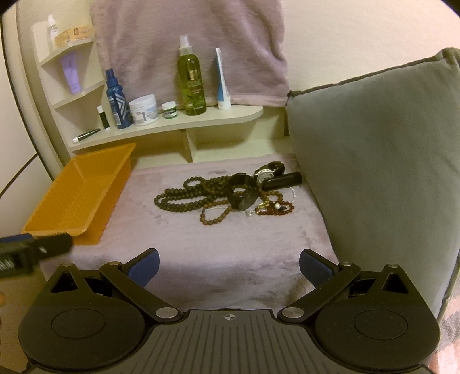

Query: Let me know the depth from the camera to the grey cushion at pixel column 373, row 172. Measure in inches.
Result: 8.8in
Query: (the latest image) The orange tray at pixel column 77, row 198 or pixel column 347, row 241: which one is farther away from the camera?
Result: The orange tray at pixel column 77, row 198
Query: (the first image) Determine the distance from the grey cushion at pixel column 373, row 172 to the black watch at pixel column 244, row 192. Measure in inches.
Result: 7.4in
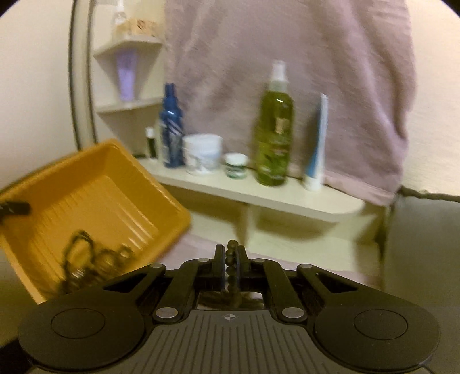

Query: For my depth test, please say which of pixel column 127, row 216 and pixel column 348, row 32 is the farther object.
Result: Pixel column 127, row 216
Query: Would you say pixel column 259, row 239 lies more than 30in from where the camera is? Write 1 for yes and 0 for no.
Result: 0
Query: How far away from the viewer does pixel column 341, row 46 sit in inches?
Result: 8.3in
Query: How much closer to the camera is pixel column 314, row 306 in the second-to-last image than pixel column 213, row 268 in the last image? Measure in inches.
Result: 1.3in
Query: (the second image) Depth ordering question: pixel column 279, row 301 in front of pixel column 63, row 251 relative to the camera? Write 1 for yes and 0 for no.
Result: 1
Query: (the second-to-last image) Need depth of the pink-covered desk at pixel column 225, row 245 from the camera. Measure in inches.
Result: 11.8in
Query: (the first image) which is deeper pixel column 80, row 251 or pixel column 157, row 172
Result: Pixel column 157, row 172
